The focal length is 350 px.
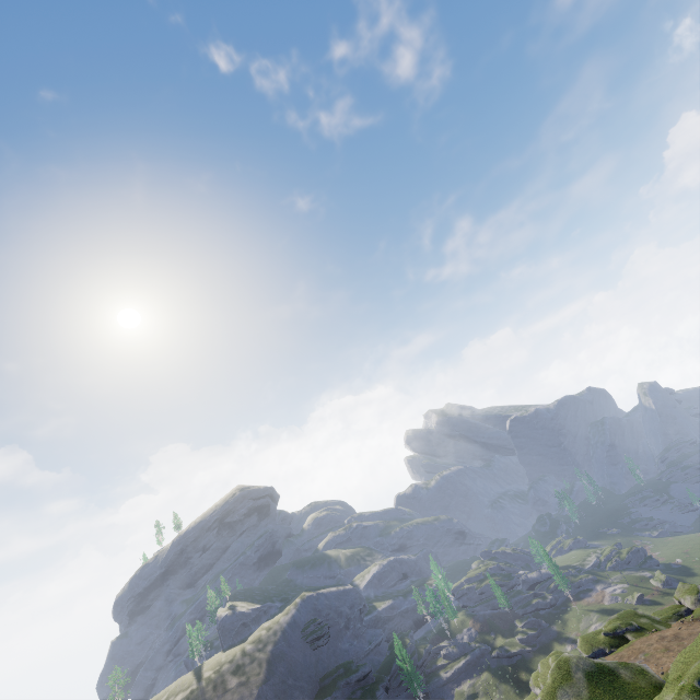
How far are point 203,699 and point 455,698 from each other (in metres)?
55.2

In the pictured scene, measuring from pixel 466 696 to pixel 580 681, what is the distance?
2841 inches

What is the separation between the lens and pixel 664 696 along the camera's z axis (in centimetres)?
2311

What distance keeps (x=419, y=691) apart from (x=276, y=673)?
3256 centimetres

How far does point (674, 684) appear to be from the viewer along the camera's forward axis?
23141mm

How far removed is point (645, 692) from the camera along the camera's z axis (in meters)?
25.2

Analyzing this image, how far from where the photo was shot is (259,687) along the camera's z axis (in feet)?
250

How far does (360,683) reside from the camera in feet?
256

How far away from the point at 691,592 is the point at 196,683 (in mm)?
96970

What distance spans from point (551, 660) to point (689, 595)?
2090cm

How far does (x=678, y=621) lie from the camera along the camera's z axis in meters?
42.7

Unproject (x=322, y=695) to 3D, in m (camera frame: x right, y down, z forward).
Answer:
(-6.18, 76.41, 77.50)

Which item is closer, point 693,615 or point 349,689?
point 693,615

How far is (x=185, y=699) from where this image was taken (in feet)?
249

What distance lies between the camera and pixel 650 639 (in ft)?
131

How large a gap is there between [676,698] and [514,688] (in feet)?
244

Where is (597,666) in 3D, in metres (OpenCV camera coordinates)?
(19.71, 25.19, 27.84)

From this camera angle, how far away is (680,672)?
23500 mm

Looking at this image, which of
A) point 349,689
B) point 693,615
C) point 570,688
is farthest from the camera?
point 349,689

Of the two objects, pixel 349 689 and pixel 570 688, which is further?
pixel 349 689

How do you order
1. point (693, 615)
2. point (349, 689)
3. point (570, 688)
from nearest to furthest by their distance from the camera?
point (570, 688), point (693, 615), point (349, 689)

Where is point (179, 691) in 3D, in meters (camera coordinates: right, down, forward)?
(-38.12, 76.60, 78.44)
